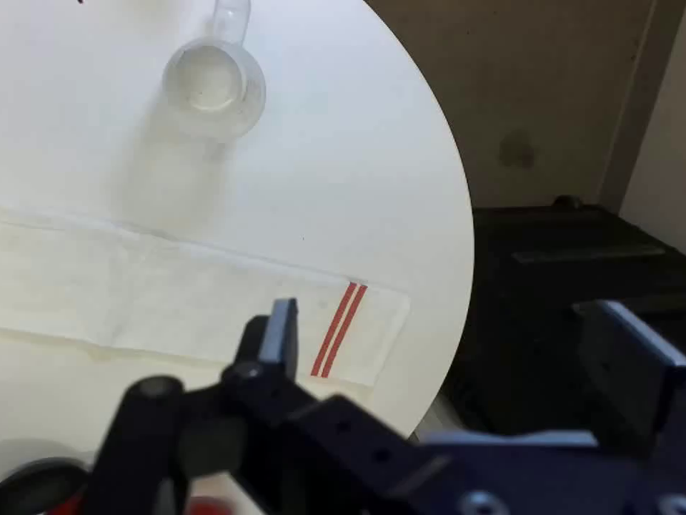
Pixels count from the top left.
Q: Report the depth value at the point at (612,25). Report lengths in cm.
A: Roughly 141.6 centimeters.
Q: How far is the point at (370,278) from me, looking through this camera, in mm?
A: Roughly 642 millimeters.
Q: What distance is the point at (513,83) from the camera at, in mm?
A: Roughly 1410 millimeters.
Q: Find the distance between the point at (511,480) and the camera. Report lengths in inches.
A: Roughly 3.4 inches.
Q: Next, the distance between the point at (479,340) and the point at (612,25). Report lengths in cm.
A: Roughly 96.5 centimeters.
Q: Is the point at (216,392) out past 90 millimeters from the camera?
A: Yes.
